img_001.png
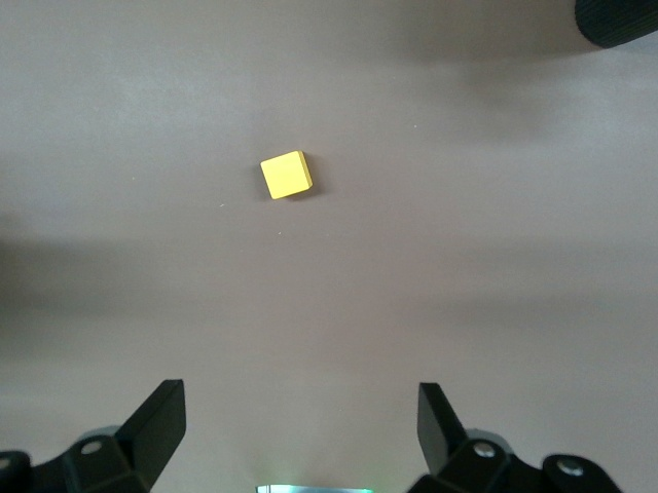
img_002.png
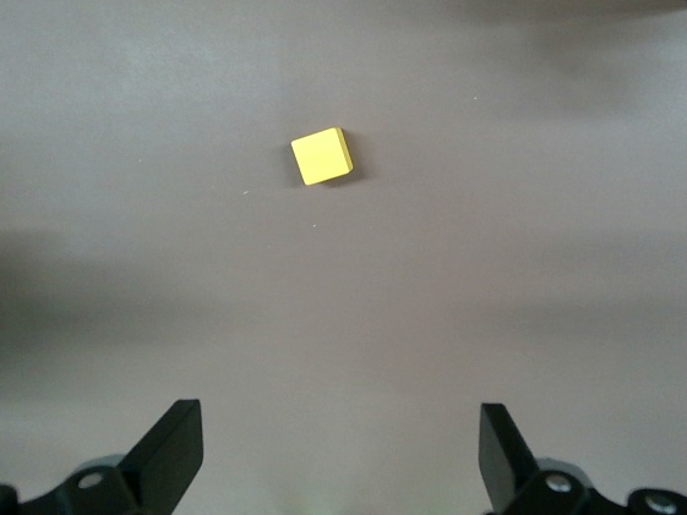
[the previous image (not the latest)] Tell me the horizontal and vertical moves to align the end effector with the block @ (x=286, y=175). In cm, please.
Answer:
Left by 4.2 centimeters / up by 11.1 centimeters.
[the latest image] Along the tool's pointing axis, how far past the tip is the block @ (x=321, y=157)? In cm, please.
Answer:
About 34.9 centimeters.
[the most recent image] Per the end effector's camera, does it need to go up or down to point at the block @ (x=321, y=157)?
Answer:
Up.
